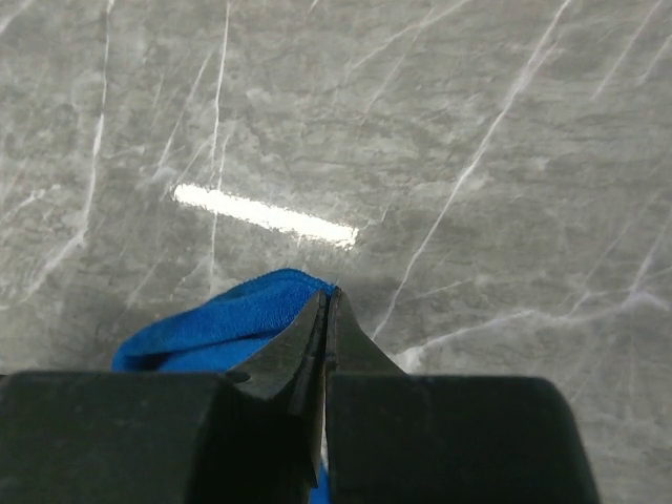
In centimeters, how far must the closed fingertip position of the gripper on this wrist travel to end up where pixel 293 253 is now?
13.6

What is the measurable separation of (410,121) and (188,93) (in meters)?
0.163

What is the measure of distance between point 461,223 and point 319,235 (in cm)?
9.2

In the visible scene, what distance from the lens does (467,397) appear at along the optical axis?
3.2cm

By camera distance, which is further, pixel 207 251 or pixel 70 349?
pixel 70 349

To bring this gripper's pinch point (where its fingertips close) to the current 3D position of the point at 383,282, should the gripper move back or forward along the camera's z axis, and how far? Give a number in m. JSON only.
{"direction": "forward", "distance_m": 0.119}

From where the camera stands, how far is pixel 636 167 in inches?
9.43

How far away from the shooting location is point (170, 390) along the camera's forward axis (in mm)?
33

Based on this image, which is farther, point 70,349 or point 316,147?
point 70,349

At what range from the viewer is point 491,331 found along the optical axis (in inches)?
10.00

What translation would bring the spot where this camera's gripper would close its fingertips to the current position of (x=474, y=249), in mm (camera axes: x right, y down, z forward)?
(86, -19, 108)

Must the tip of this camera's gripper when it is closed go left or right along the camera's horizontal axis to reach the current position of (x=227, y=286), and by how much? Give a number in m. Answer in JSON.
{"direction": "left", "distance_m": 0.077}

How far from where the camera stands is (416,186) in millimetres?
265

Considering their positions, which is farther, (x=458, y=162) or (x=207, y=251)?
(x=207, y=251)

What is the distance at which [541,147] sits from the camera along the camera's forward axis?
251 millimetres

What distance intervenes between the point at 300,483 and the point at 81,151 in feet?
1.099

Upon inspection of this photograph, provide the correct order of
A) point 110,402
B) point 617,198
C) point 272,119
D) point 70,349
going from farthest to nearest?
point 70,349 > point 272,119 > point 617,198 > point 110,402

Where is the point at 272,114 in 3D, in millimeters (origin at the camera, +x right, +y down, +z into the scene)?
(-50, -94, 286)

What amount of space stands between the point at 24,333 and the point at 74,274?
6.6 cm

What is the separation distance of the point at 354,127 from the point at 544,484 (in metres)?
0.265

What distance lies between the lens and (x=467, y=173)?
0.850 feet

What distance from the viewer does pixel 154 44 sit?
1.007ft

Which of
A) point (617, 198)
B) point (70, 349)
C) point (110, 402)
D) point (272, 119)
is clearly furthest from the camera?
point (70, 349)

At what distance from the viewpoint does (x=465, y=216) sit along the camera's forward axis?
25.9 cm

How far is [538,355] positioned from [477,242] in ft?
0.254

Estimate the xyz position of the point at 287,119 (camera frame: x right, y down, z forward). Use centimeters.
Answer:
(-3.9, -9.0, 28.4)

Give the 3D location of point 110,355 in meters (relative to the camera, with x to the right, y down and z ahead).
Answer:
(-0.176, 0.079, 0.308)
